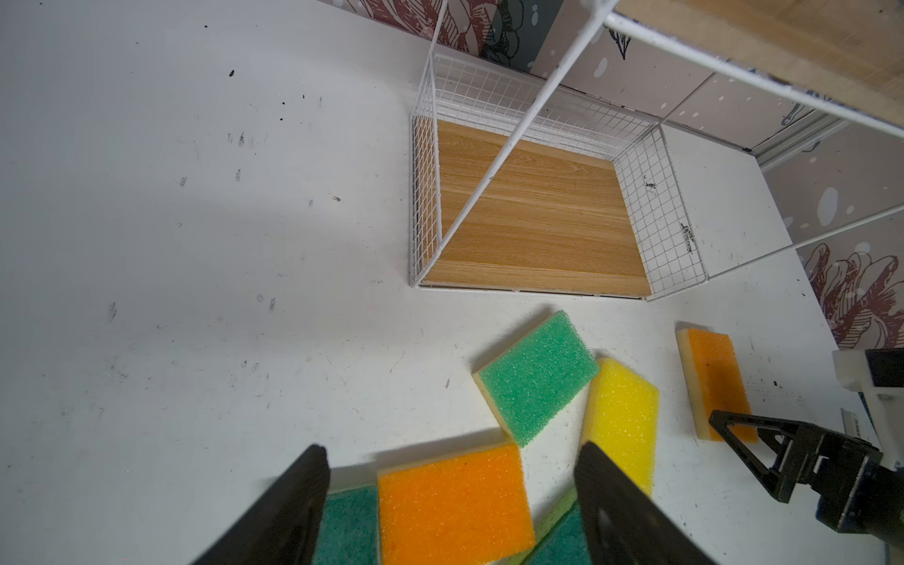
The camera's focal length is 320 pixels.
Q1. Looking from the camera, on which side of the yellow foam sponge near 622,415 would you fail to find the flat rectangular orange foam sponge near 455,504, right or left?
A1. right

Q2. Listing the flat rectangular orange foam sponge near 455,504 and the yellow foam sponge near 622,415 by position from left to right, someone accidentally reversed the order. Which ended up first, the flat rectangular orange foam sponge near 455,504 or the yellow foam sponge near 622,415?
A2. the yellow foam sponge

